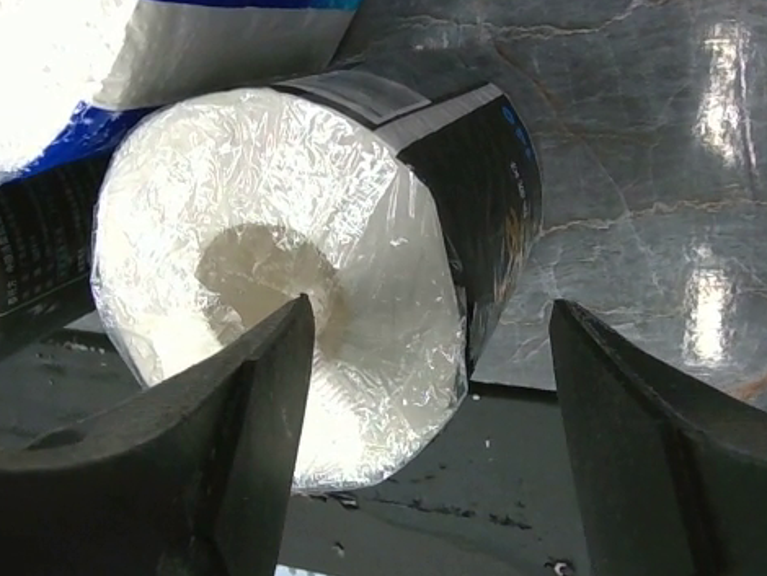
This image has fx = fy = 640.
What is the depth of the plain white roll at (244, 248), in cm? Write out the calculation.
Real size ≈ 9.7 cm
Edges: (115, 157), (460, 399)
Size in the image = √((460 - 115)² + (399 - 157)²) = 421 px
Depth = focal length · real size / size in the image = 640 · 9.7 / 421 = 14.7 cm
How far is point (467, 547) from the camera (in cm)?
28.8
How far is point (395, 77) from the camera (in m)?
0.17
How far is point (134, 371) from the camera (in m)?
0.17
